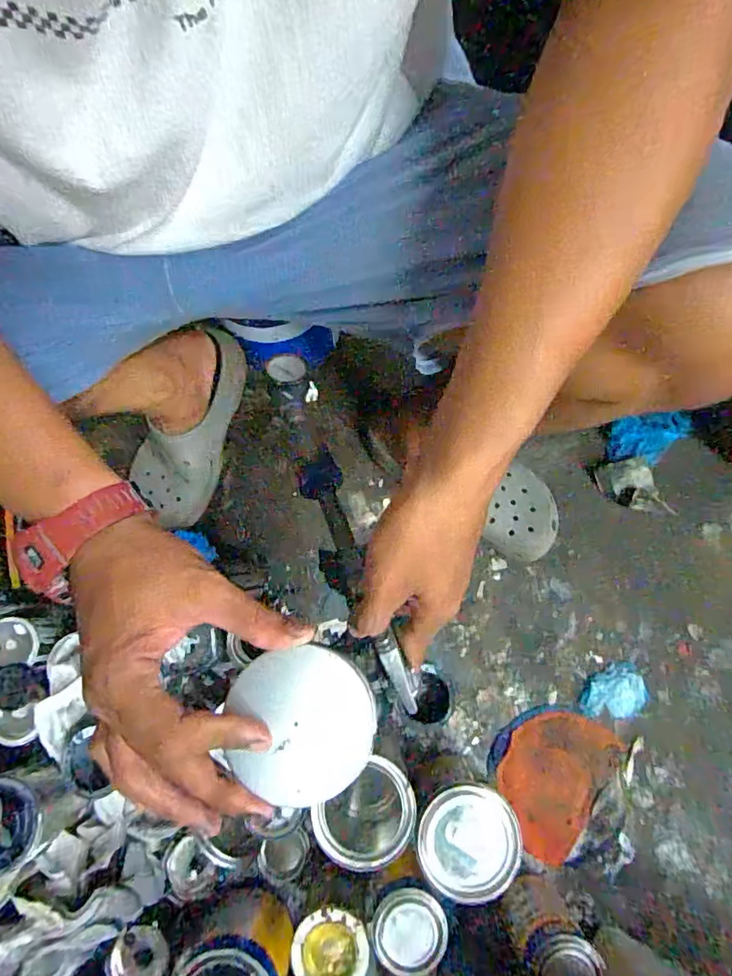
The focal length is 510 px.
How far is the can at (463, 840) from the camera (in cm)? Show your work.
Endpoints: (454, 755), (455, 904)
Physical size: about 16.5 cm
Size in the image = sqrt((455 - 454)^2 + (904 - 755)^2) = 149 px
Depth = focal length * physical size / size in the image = 510 * 16.5 / 149 = 56.5 cm
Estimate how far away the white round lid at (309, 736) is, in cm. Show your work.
Endpoints: (299, 645), (299, 808)
Physical size: about 8.4 cm
Size in the image = 808 - 645 = 163 px
Depth = focal length * physical size / size in the image = 510 * 8.4 / 163 = 26.3 cm
